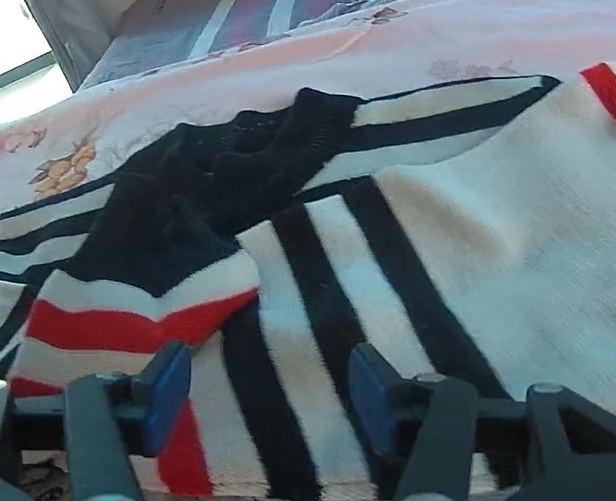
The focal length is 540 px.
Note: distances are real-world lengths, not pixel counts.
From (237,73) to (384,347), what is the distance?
285mm

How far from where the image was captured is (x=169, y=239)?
262mm

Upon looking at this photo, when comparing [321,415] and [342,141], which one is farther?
[342,141]

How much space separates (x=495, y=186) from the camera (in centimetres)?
23.1

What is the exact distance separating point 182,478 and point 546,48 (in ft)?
1.037

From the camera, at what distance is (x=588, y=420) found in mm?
78

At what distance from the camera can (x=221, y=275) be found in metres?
0.234

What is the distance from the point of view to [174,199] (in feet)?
0.977

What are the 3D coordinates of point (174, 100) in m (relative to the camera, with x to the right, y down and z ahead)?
(-0.106, -0.119, 0.411)

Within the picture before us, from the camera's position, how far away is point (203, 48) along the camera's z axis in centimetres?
122.4

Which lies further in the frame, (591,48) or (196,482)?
(591,48)

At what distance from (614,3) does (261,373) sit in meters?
0.353

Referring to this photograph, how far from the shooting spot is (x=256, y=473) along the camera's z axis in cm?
17.4

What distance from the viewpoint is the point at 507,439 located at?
8.8 centimetres

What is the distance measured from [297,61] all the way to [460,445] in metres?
0.357

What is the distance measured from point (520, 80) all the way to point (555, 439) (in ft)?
0.823

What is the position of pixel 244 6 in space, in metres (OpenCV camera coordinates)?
(-0.168, -0.665, 1.366)

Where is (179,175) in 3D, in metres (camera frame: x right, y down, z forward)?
(-0.079, -0.046, 0.322)

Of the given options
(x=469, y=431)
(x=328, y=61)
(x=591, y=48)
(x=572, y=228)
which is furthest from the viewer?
(x=328, y=61)

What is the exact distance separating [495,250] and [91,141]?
344mm

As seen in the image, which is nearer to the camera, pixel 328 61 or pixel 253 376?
pixel 253 376

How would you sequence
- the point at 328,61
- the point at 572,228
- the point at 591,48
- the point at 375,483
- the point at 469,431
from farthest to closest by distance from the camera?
the point at 328,61 > the point at 591,48 > the point at 572,228 > the point at 375,483 > the point at 469,431

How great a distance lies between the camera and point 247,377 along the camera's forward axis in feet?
0.654
